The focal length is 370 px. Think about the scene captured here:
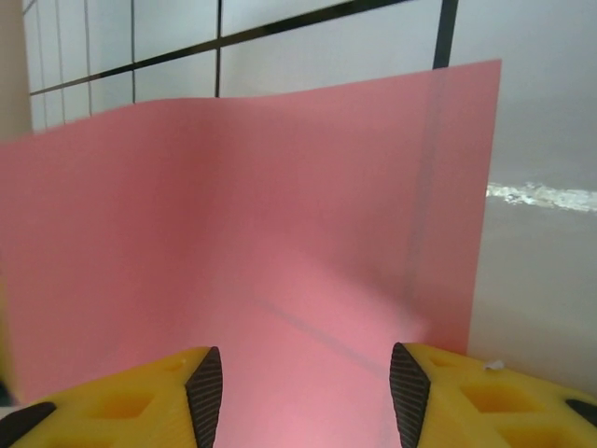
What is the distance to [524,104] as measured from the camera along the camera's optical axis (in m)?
0.07

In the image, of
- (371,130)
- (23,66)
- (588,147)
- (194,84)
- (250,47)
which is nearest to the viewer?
(588,147)

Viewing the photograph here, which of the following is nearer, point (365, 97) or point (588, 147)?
point (588, 147)

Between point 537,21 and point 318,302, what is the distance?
0.299 feet

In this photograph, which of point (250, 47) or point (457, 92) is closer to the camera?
point (457, 92)

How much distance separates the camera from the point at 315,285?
12.1cm

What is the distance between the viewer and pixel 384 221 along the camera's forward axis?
0.10 metres

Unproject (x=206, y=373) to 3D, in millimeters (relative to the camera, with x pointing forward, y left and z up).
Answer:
(81, 20, -32)

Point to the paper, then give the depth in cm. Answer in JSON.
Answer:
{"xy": [261, 232], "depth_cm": 14.0}

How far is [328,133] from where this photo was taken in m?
0.11

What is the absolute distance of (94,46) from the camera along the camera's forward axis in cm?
27.3

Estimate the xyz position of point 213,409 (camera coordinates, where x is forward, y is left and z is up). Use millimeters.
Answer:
(87, 20, -43)

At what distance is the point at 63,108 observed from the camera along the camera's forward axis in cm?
36.4

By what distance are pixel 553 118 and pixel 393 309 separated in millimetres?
58

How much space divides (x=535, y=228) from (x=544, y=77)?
0.03 metres

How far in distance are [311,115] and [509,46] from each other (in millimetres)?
57

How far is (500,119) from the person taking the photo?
0.08 meters

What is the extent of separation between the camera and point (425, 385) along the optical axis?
69 millimetres
